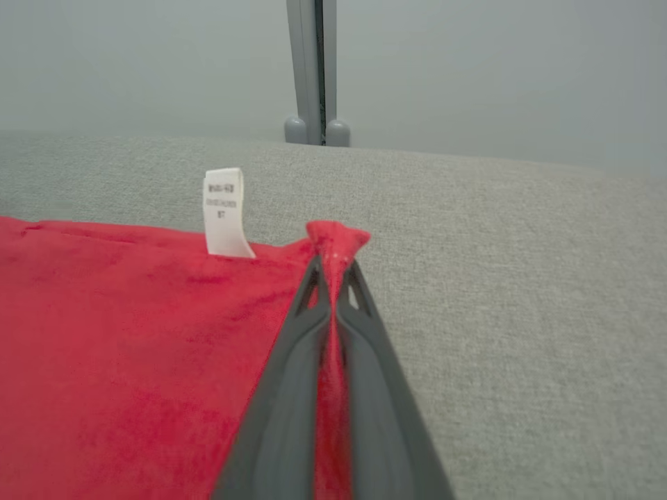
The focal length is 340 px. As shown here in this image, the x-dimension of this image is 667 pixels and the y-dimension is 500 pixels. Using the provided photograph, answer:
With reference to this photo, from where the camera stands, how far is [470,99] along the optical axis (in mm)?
478

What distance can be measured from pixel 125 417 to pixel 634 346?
8.67 inches

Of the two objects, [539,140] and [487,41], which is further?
[539,140]

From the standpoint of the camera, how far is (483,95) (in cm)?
47.1

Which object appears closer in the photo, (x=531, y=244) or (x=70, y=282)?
(x=70, y=282)

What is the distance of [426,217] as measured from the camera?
0.21 metres

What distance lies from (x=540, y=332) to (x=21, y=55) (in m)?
0.82

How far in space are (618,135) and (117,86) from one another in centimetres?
79.1

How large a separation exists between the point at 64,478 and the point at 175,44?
1.835 ft

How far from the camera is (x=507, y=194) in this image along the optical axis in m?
0.23

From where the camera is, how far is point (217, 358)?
0.456 feet

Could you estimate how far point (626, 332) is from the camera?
0.508 feet

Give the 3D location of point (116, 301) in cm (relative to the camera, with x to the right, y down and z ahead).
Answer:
(-10.2, 2.4, 15.9)

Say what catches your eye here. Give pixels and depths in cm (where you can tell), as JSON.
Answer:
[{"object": "white care label", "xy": [222, 212]}, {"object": "grey vertical post", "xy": [313, 69], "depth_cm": 49.6}]

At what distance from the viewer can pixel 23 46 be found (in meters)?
0.53

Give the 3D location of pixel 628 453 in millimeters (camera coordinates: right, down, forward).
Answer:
(111, 77, 120)

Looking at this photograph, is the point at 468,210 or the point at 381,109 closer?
the point at 468,210

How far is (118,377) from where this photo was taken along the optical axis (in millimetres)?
137
